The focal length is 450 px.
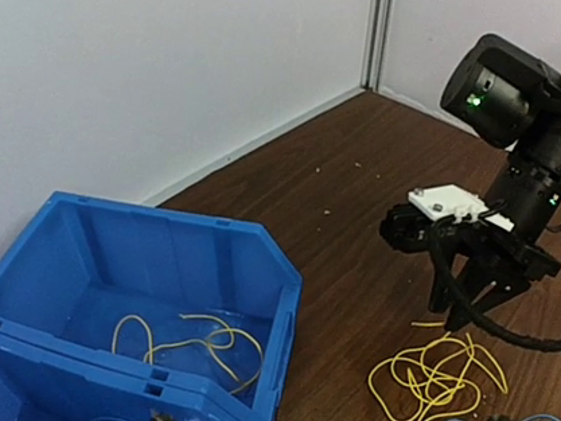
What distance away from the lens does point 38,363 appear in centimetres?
26.2

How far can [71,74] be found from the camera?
0.423 meters

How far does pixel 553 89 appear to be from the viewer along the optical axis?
26.8 centimetres

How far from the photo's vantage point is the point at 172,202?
21.97 inches

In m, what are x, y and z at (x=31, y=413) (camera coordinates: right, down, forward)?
(-0.223, 0.177, 0.334)

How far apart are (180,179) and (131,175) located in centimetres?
8.2

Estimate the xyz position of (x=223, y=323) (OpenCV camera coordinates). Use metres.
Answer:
(-0.054, 0.106, 0.416)

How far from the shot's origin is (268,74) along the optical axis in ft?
2.123

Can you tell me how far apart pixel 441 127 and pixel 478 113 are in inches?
17.45

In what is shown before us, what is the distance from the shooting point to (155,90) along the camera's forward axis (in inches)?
20.29

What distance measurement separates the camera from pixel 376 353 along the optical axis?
15.62 inches

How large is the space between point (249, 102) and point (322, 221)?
227mm

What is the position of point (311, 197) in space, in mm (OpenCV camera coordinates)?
(39, -17, 569)

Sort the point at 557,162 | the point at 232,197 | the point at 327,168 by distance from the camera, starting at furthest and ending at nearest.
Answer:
1. the point at 327,168
2. the point at 232,197
3. the point at 557,162

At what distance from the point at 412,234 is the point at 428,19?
57.4 centimetres

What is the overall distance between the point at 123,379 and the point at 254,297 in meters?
0.172

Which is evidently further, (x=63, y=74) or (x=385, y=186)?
(x=385, y=186)

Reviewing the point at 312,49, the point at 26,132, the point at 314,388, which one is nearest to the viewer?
the point at 314,388

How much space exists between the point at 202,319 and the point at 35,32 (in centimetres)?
32.0

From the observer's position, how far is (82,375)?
255 mm

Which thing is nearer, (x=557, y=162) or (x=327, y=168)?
(x=557, y=162)

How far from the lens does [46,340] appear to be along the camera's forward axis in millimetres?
271

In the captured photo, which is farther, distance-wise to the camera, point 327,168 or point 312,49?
point 312,49
